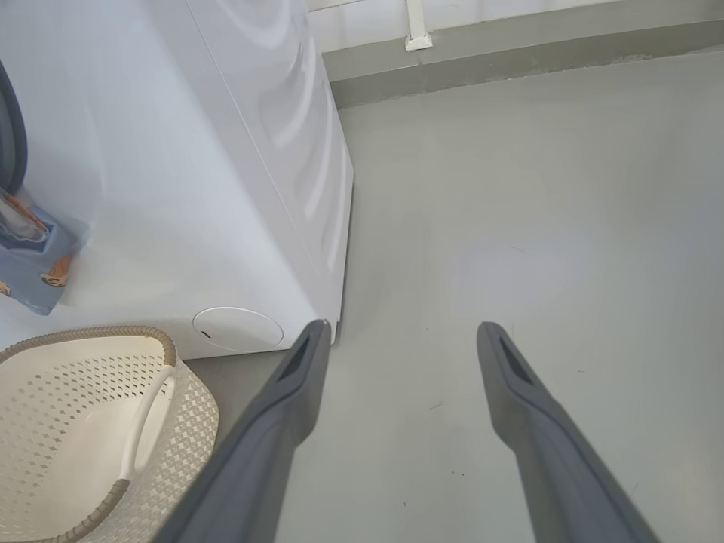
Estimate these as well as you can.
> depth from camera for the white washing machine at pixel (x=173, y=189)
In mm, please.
about 303 mm
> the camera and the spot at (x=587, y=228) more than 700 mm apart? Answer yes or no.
no
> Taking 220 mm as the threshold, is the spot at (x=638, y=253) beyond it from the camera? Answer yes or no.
yes
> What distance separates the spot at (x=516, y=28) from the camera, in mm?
about 908 mm
